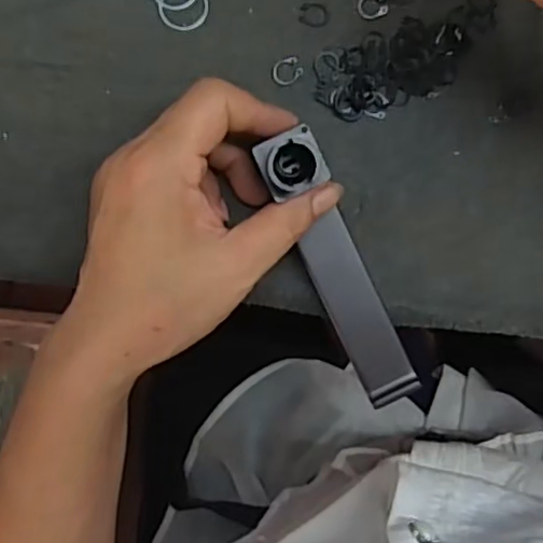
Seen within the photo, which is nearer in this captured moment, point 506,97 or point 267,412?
point 506,97

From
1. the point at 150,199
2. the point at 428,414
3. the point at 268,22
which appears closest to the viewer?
the point at 150,199

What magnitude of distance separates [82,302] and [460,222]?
0.170 metres

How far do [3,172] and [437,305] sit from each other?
20.8 centimetres

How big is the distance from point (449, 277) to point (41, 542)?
0.202 metres

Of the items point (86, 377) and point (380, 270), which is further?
point (380, 270)

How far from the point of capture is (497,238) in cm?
30.1

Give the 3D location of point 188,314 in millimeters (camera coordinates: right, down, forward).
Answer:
(-31, 15, 251)

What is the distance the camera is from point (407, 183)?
302 millimetres

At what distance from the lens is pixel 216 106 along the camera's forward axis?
0.243m

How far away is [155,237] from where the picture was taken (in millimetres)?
239

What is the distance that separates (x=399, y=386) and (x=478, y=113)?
0.131m

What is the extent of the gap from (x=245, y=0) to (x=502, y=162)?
5.61 inches

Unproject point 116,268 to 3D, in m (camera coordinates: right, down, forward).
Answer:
(-0.057, -0.002, 0.246)

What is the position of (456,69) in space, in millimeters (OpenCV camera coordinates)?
(87, -96, 300)

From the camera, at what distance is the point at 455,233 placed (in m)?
0.302

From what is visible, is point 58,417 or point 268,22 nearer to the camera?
point 58,417

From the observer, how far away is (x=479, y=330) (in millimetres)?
303

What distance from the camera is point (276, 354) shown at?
18.51 inches

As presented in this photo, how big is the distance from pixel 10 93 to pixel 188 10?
0.298 feet

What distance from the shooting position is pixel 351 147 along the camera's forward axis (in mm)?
301

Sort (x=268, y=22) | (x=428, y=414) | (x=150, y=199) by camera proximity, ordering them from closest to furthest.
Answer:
(x=150, y=199), (x=268, y=22), (x=428, y=414)

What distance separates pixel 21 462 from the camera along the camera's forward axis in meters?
0.264
